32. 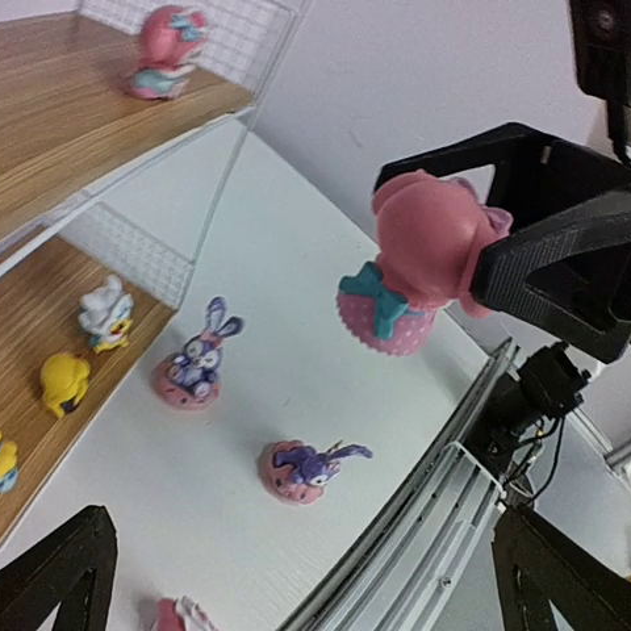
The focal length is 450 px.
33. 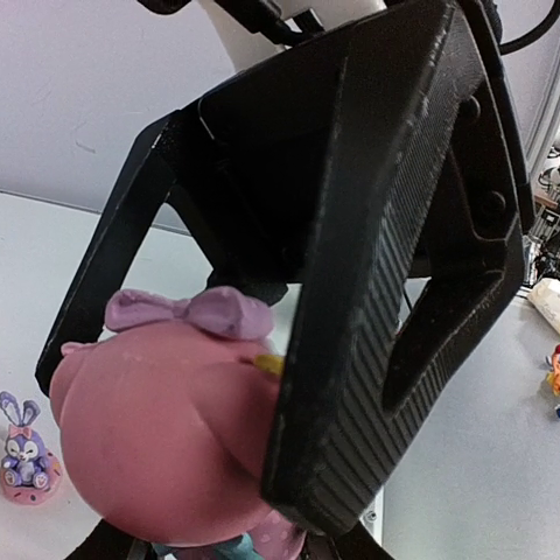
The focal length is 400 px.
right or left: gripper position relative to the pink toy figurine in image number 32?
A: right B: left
A
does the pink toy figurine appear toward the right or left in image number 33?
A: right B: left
B
